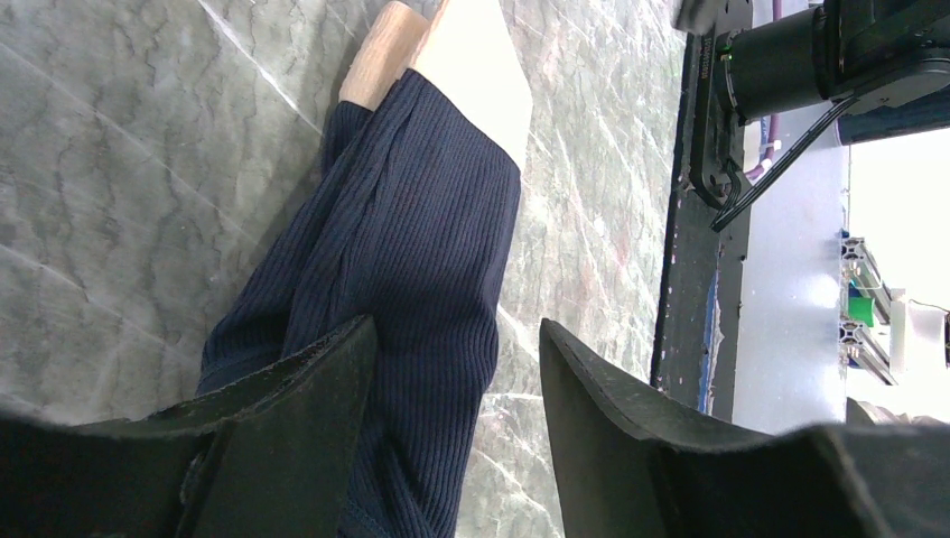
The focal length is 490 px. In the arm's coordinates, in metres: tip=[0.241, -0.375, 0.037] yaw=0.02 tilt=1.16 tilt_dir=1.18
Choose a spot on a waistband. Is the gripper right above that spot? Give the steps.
Waistband: pixel (457, 140)
Spot straight below the gripper: (437, 328)
Gap right in the image ≈ -0.006 m (as if seen from straight overhead; perspective puts the point's pixel right of the landing spot)
Gap up in the image ≈ 0.056 m
Image right, in the arm's axes = (cos(yaw), sin(yaw)) = (cos(0.02), sin(0.02)) = (1.000, 0.020)
Image up, in the arm's axes = (-sin(yaw), cos(yaw)) = (-0.020, 1.000)
Move = gap right * image right + gap up * image up = -0.006 * (1.000, 0.020) + 0.056 * (-0.020, 1.000) = (-0.007, 0.056) m
Goal = tip + move = (0.241, -0.375) + (-0.007, 0.056) = (0.234, -0.319) m
Distance to move = sqrt((-0.007)^2 + 0.056^2) = 0.056 m
Lined up (within 0.02 m)? 0.056 >= 0.02, so no
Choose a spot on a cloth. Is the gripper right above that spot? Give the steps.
Cloth: pixel (426, 224)
Spot straight below the gripper: (437, 328)
Gap right in the image ≈ -0.011 m
Gap up in the image ≈ 0.031 m
Image right, in the arm's axes = (cos(yaw), sin(yaw)) = (cos(0.02), sin(0.02)) = (1.000, 0.020)
Image up, in the arm's axes = (-sin(yaw), cos(yaw)) = (-0.020, 1.000)
Move = gap right * image right + gap up * image up = -0.011 * (1.000, 0.020) + 0.031 * (-0.020, 1.000) = (-0.012, 0.031) m
Goal = tip + move = (0.241, -0.375) + (-0.012, 0.031) = (0.229, -0.344) m
Distance to move = sqrt((-0.012)^2 + 0.031^2) = 0.033 m
Lined up (within 0.02 m)? 0.033 >= 0.02, so no
